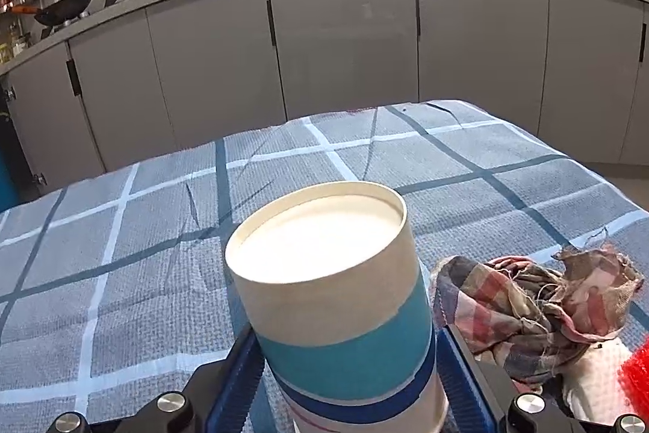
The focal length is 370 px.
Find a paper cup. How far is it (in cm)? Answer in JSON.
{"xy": [322, 265], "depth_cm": 8.7}
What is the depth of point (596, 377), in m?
0.12
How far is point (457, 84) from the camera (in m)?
1.05
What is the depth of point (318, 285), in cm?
7.9
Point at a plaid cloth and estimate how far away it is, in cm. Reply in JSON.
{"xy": [533, 317], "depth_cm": 13.0}
